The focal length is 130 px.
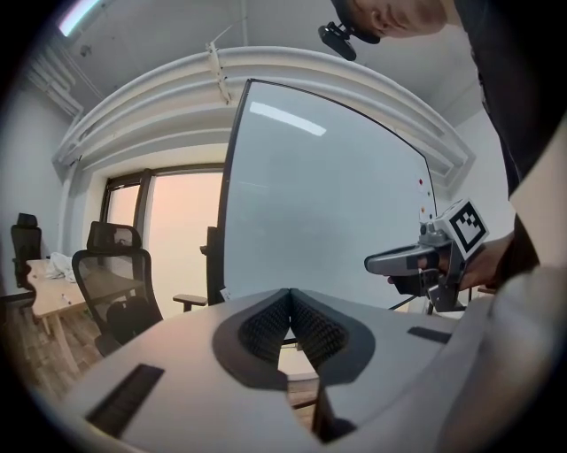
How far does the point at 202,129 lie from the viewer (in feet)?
2.580

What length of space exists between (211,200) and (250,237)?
37.47 inches

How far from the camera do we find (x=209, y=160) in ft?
3.282

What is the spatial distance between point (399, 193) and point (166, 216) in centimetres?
167.9

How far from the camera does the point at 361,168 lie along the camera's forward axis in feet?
1.389

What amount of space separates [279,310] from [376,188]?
0.524m

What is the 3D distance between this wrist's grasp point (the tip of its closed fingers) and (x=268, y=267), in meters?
0.221

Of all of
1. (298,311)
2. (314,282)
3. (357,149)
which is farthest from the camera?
(357,149)

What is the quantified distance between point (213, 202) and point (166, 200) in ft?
1.682

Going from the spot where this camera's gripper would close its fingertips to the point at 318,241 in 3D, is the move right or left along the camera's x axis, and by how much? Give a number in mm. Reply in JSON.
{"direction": "right", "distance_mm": 81}

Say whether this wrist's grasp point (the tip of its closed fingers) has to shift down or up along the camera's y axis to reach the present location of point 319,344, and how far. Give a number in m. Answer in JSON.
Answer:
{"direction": "down", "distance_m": 0.023}

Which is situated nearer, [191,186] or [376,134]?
[376,134]

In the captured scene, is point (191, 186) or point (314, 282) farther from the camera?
point (191, 186)

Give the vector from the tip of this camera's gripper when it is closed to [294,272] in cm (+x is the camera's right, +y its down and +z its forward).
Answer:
(1.4, 7.1, 22.3)

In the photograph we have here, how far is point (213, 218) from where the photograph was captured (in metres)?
1.040

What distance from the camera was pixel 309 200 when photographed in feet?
1.181

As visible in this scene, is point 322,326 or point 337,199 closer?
point 322,326

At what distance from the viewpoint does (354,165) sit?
417 mm

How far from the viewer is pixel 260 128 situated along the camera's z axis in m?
0.341

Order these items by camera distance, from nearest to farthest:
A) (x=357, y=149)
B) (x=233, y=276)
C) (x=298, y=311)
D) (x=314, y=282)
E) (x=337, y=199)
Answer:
1. (x=298, y=311)
2. (x=233, y=276)
3. (x=314, y=282)
4. (x=337, y=199)
5. (x=357, y=149)

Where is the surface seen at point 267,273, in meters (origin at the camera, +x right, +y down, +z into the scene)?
(-0.046, 0.121, 0.316)

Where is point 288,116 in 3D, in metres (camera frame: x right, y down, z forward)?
(0.008, -0.358, 0.369)

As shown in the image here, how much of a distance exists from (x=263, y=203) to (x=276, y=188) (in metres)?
0.052

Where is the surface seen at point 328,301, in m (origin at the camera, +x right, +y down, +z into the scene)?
(0.031, 0.055, 0.087)

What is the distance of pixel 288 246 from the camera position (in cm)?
33.5

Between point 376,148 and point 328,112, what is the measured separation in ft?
0.821

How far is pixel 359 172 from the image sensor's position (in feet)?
1.374
